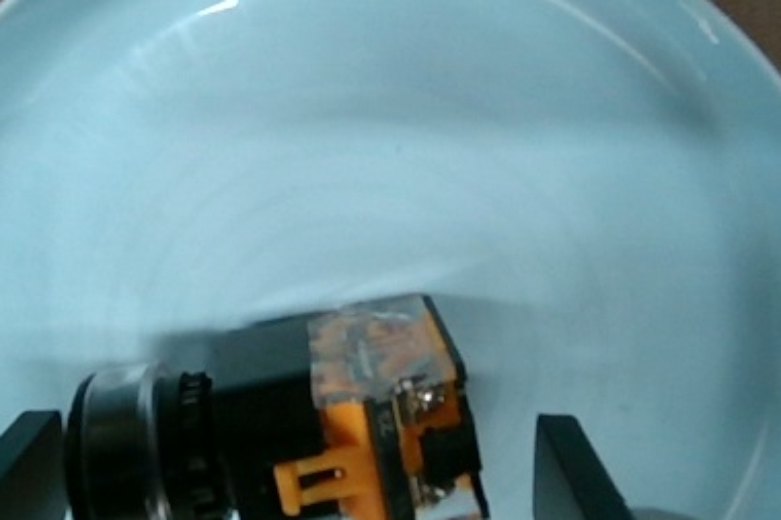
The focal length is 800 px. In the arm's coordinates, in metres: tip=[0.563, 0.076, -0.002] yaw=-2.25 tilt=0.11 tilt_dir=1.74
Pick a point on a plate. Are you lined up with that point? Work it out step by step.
Plate: pixel (299, 91)
Going straight down, the gripper lands at: (299, 457)
Gap right in the image ≈ 0.002 m
Gap up in the image ≈ 0.077 m
Image right, in the arm's axes = (cos(yaw), sin(yaw)) = (cos(-2.25), sin(-2.25)) = (-0.628, -0.778)
Image up, in the arm's axes = (-sin(yaw), cos(yaw)) = (0.778, -0.628)
Move = gap right × image right + gap up × image up = 0.002 × (-0.628, -0.778) + 0.077 × (0.778, -0.628) = (0.059, -0.050) m
Target = tip + move = (0.563, 0.076) + (0.059, -0.050) = (0.622, 0.026) m
Distance to move = √(0.059² + (-0.050)²) = 0.077 m
Lined up (within 0.02 m)? 0.077 ≥ 0.02, so no
